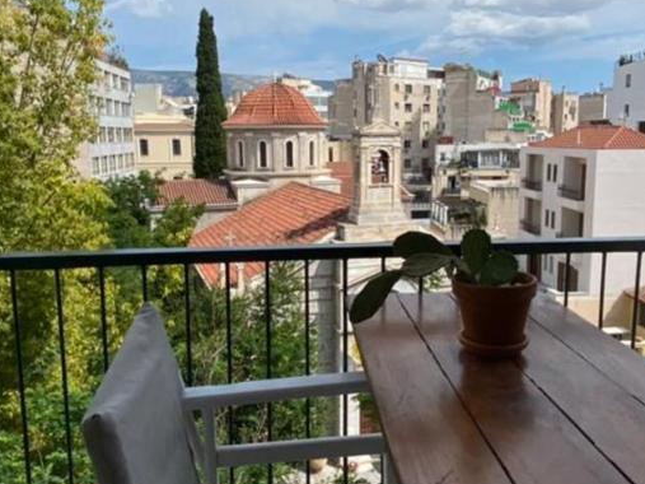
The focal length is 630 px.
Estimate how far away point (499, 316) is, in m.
1.44
